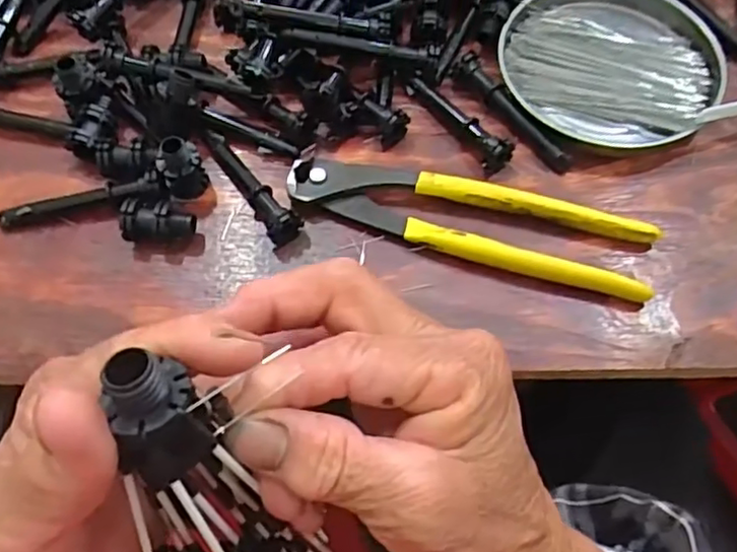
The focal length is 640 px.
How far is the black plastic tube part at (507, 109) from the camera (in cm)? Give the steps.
Edges: (458, 59), (568, 170)
Physical span across the line of sight: about 9.5 cm
Span in the image = sqrt((568 - 458)^2 + (170 - 59)^2) = 156 px
Distance from the camera = focal length * physical span / span in the image = 640 * 9.5 / 156 = 39.0 cm
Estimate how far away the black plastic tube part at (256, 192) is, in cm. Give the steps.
Edges: (210, 129), (289, 242)
Physical span across the line of sight: about 7.9 cm
Span in the image = sqrt((289 - 210)^2 + (242 - 129)^2) = 138 px
Distance from the camera = focal length * physical span / span in the image = 640 * 7.9 / 138 = 36.6 cm
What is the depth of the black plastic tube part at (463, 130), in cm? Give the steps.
Edges: (415, 76), (502, 168)
Physical span across the line of sight: about 7.7 cm
Span in the image = sqrt((502 - 415)^2 + (168 - 76)^2) = 127 px
Distance from the camera = focal length * physical span / span in the image = 640 * 7.7 / 127 = 38.8 cm
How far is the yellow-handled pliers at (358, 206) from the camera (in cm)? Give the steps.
Edges: (287, 194), (643, 283)
Physical span across the line of sight: about 20.6 cm
Span in the image = sqrt((643 - 287)^2 + (283 - 194)^2) = 367 px
Distance from the camera = focal length * physical span / span in the image = 640 * 20.6 / 367 = 35.9 cm
